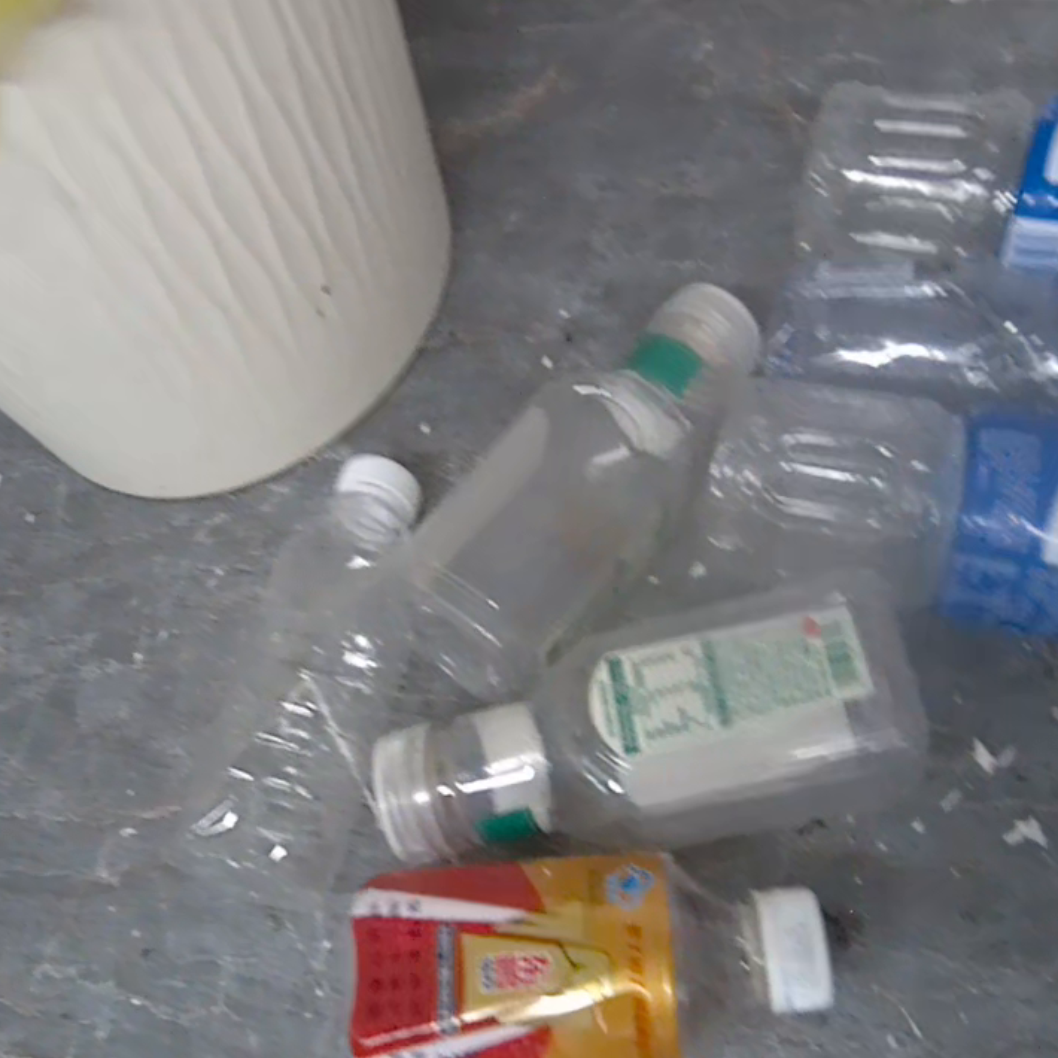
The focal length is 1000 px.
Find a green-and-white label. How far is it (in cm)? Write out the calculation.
Location: (724, 707)
Edges: (603, 737), (872, 680)
Apparent span = √((872 - 603)² + (737 - 680)²) = 275 px
Real span ≈ 7.6 cm
Depth = focal length × real span / apparent span = 1000 × 7.6 / 275 = 27.6 cm
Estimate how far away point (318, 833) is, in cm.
36.1
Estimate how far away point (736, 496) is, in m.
0.31
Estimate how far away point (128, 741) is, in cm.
39.5
